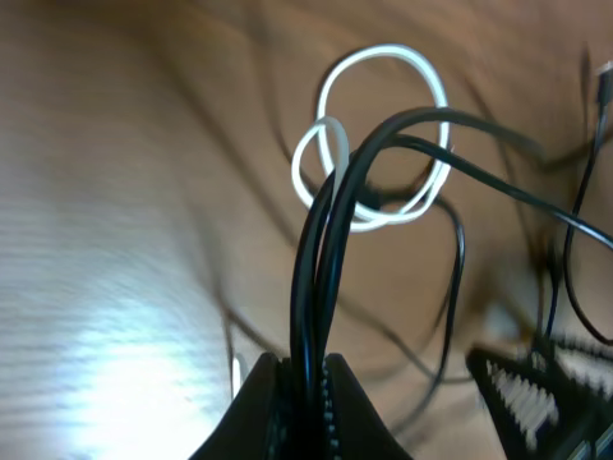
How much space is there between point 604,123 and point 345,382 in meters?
0.340

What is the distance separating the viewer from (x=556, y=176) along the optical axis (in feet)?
0.991

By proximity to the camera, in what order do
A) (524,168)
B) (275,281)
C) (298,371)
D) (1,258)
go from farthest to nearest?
1. (524,168)
2. (275,281)
3. (1,258)
4. (298,371)

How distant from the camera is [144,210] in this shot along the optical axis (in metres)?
0.180

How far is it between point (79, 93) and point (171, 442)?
17.3 centimetres

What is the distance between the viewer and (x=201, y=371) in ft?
0.694

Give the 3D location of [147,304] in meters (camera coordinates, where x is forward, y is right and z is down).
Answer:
(0.191, -0.073, 0.035)

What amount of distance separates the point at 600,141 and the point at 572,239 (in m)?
0.078

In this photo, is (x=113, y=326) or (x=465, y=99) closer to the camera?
(x=113, y=326)

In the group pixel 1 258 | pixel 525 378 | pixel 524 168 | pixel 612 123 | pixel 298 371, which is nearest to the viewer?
pixel 298 371

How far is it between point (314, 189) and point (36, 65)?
0.420 feet

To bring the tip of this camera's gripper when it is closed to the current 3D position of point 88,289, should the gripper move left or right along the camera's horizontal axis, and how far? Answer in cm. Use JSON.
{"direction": "left", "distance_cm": 9.3}

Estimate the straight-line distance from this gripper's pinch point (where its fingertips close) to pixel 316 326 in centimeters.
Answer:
1.8

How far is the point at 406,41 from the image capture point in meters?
0.219

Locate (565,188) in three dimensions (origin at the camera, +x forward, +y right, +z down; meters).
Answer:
(0.310, 0.194, -0.031)

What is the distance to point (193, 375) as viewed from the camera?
210 millimetres

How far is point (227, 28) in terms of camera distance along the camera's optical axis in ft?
0.583

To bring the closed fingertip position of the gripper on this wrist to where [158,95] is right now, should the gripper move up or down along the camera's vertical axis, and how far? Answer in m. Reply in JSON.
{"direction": "up", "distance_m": 0.090}

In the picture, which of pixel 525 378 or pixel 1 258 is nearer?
pixel 1 258

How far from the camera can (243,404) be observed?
0.069 metres

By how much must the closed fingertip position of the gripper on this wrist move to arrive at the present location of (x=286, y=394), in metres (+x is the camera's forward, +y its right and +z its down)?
(-0.013, -0.002, -0.001)

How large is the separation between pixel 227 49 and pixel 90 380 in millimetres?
161

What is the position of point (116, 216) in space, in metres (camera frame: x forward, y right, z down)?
(0.176, -0.081, -0.006)

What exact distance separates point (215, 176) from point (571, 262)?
0.988 feet

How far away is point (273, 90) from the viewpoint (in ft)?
0.634

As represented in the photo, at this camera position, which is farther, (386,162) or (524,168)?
(524,168)

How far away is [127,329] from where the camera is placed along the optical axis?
0.189 meters
